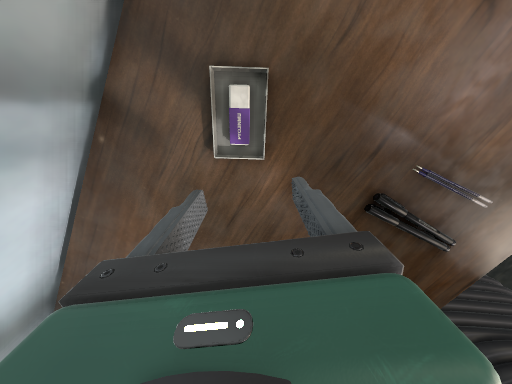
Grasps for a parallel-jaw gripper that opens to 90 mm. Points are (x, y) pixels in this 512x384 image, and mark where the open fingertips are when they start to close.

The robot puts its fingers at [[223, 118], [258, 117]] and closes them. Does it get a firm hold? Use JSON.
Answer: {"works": true}

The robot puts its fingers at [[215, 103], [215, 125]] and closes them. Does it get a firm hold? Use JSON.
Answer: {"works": false, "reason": "too_narrow"}

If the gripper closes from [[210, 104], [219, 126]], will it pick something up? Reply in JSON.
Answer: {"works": false, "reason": "too_narrow"}

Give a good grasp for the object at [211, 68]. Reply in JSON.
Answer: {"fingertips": [[204, 115], [225, 116]]}

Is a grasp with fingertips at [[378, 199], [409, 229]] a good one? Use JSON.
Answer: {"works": false, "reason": "too_narrow"}

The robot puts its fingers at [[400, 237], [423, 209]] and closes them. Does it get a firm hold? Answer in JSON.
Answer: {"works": true}

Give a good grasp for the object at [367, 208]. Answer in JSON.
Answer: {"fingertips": [[398, 236], [423, 210]]}

